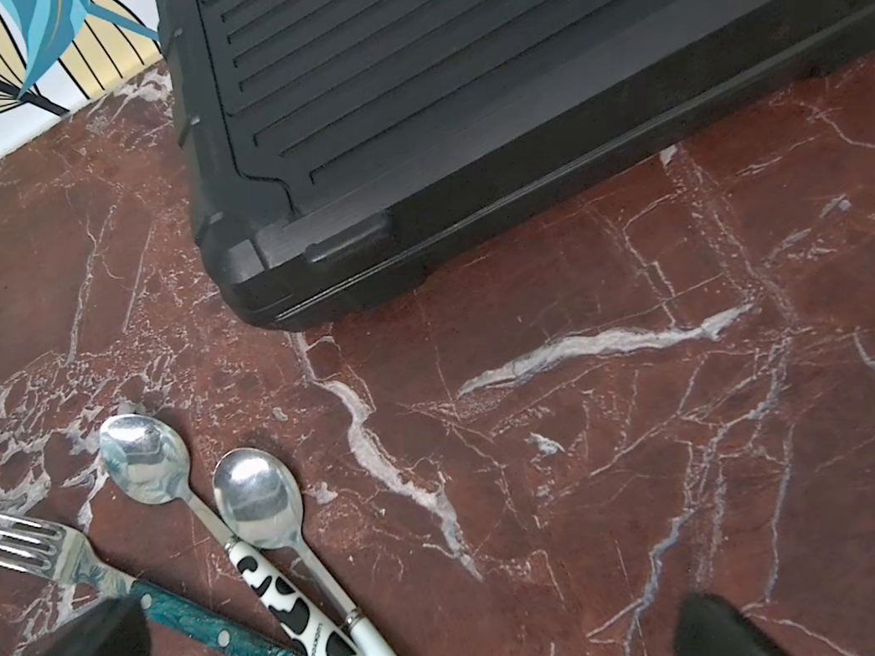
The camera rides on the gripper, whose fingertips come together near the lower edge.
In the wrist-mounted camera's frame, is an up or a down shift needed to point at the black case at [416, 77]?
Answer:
Up.
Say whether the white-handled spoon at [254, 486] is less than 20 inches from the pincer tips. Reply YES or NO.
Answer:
YES.
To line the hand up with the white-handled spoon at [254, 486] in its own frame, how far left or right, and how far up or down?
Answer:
2.9 inches left, 4.2 inches down.
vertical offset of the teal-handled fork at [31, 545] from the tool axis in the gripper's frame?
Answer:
6.5 inches down.
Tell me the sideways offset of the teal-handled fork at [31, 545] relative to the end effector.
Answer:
8.3 inches left.
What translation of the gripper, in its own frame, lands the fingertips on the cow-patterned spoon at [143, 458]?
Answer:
5.3 inches left, 4.2 inches down, 6.2 inches forward.
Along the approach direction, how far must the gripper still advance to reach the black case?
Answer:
Approximately 7.7 inches.
